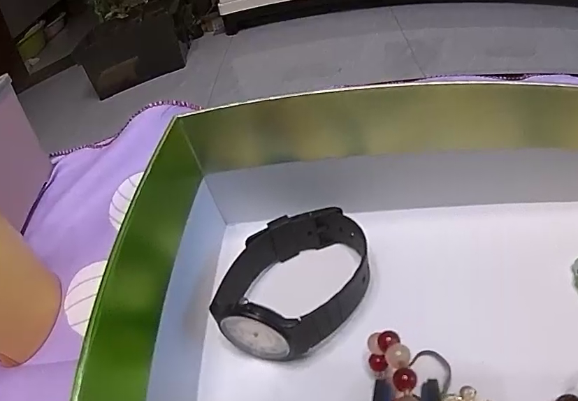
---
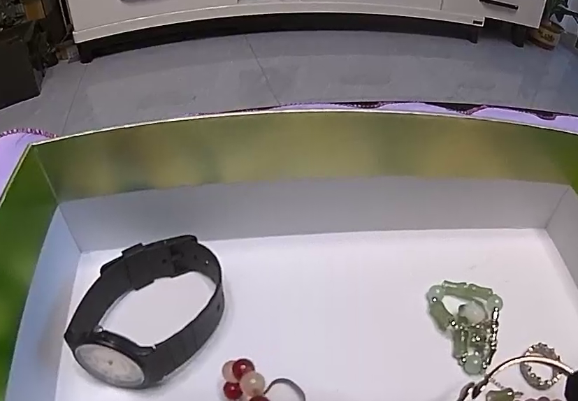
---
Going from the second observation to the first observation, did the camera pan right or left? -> left
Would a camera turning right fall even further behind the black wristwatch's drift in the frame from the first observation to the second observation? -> yes
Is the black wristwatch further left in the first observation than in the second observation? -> no
